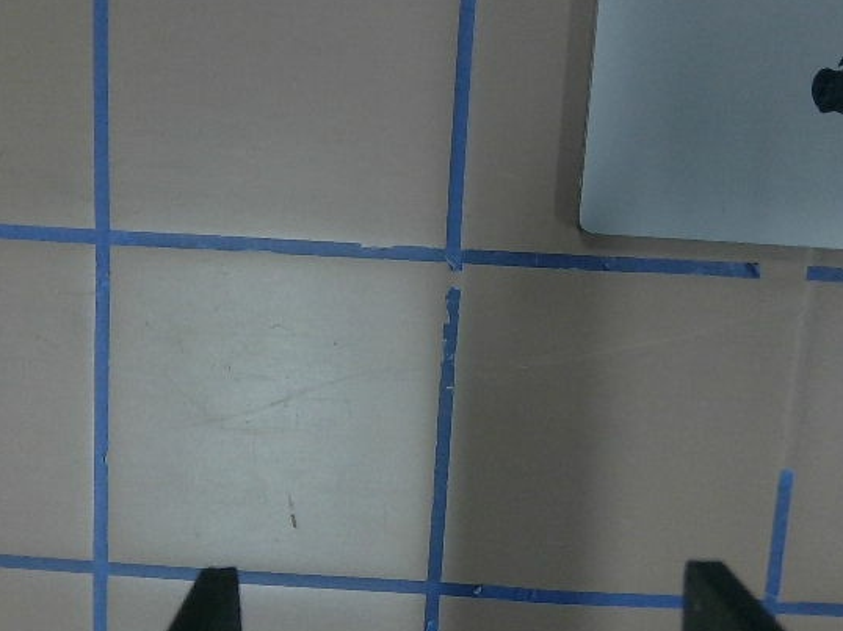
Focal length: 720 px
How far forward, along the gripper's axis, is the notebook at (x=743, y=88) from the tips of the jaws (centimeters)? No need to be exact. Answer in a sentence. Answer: Along where the gripper points, the separation between its tips and the notebook at (x=743, y=88) is 32 centimeters.
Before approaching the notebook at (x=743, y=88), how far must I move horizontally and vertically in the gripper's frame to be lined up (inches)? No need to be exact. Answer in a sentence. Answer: In the end effector's frame, pointing the fingers straight at the notebook at (x=743, y=88) calls for a shift of 8 inches to the right and 7 inches up.
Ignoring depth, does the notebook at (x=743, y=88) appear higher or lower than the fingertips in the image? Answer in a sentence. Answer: The notebook at (x=743, y=88) is higher in the image.
